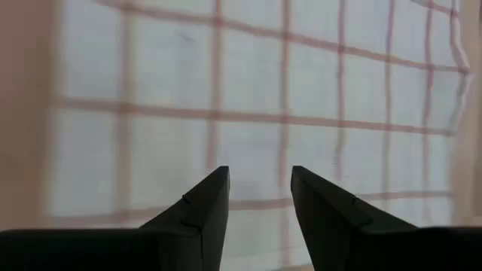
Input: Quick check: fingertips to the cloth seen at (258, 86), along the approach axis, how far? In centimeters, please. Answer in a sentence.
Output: Only counting the approach direction, the cloth seen at (258, 86) is forward of the fingertip plane by 9.3 centimeters.
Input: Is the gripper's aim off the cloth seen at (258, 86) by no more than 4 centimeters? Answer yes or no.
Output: yes
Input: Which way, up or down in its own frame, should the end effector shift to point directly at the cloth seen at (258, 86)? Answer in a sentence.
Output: In the gripper's frame, pointing straight at the cloth seen at (258, 86) requires the gripper to move up.
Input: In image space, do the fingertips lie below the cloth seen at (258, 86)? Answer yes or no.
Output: Yes.
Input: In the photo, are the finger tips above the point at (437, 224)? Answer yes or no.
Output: Yes.
